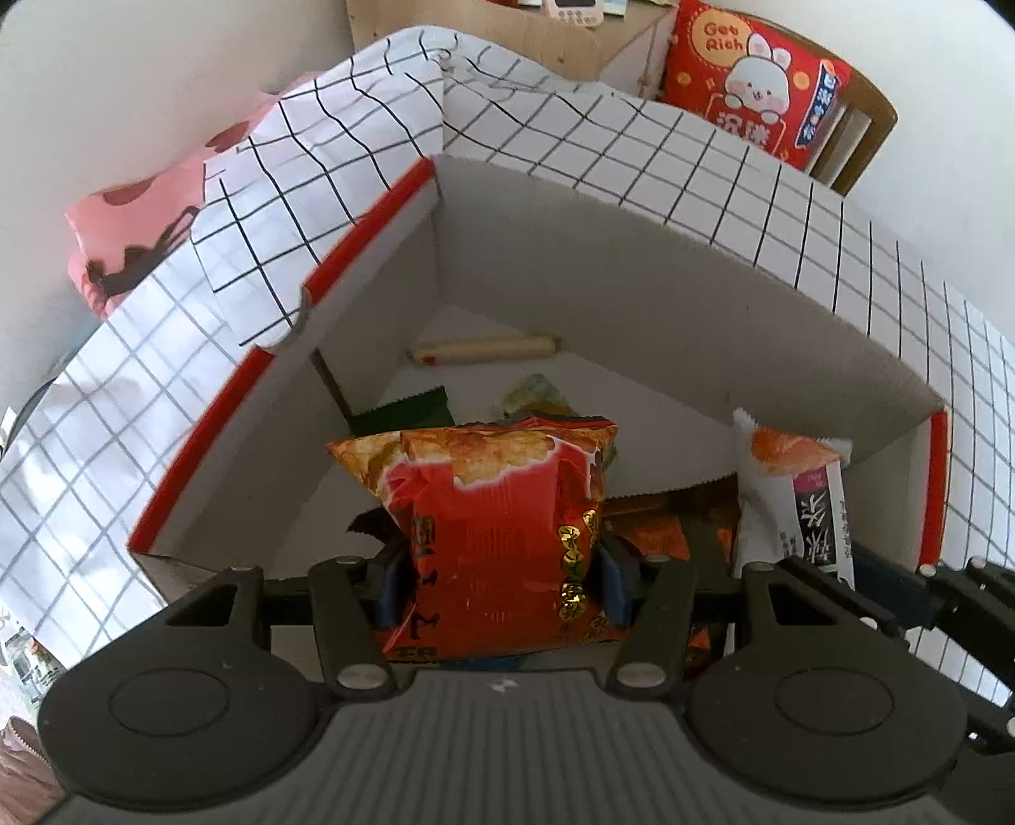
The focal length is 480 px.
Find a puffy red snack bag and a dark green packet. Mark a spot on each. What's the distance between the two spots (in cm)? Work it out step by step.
Puffy red snack bag: pixel (502, 540), depth ~ 11.4 cm
Dark green packet: pixel (406, 413), depth ~ 24.2 cm
Gap across the image ~ 6.0 cm
Depth gap = 24.2 - 11.4 = 12.8 cm
Total distance = sqrt(gap across the image**2 + depth gap**2) = sqrt(6.0**2 + 12.8**2) = 14.1 cm
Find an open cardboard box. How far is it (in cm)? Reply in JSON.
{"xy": [635, 267], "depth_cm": 20.3}
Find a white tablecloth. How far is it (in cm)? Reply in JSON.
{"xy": [730, 159], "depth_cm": 36.6}
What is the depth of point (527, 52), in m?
0.400
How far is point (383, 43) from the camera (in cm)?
33.7
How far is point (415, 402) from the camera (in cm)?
24.6
